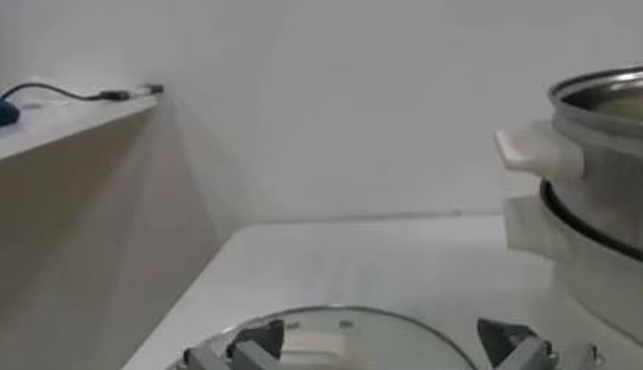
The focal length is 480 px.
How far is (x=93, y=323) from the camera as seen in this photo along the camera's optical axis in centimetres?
86.2

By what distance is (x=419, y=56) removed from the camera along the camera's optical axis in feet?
2.077

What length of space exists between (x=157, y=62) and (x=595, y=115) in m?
0.597

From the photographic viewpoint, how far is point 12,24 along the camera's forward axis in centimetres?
72.0

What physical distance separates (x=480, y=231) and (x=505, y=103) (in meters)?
0.173

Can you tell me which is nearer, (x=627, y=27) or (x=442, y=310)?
(x=442, y=310)

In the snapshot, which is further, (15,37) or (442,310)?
(15,37)

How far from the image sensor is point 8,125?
0.528 meters

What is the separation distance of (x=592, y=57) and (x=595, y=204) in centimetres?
41.6

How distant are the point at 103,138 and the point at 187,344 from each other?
1.325ft

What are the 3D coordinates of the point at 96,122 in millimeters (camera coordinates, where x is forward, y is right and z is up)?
(578, -258, 71)

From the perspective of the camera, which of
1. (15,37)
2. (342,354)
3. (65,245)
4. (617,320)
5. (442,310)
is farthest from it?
(65,245)

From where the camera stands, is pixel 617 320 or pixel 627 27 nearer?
pixel 617 320

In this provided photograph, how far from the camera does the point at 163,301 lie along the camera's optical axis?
0.823m

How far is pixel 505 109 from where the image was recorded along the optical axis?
0.634m

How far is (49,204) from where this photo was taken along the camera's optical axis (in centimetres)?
79.7

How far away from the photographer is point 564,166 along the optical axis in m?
0.276

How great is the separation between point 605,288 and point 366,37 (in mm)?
461

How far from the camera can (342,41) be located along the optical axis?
64.5 cm

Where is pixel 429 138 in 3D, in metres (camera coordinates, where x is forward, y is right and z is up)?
(0.664, 0.150, 0.064)

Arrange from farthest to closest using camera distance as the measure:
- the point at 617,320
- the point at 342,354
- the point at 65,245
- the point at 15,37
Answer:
the point at 65,245, the point at 15,37, the point at 342,354, the point at 617,320

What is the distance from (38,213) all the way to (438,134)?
642 mm

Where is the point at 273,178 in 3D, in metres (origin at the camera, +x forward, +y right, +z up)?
(0.722, -0.069, 0.009)
